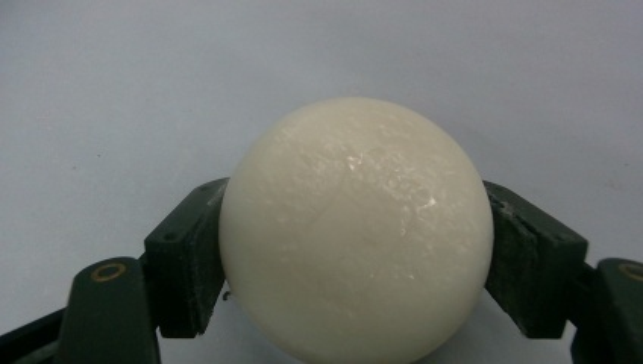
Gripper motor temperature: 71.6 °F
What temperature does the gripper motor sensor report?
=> 71.6 °F
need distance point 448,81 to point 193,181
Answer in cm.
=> From point 448,81 to point 193,181 it is 9.3 cm.
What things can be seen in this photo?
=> A white ball and two dark gripper fingers
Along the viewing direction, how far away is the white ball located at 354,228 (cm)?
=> The camera is separated from the white ball located at 354,228 by 6.8 cm.
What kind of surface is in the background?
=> It is a plain, pale grey surface.
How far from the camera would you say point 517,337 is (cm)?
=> Point 517,337 has a depth from the camera of 9.6 cm.
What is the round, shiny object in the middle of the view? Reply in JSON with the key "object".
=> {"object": "ball"}
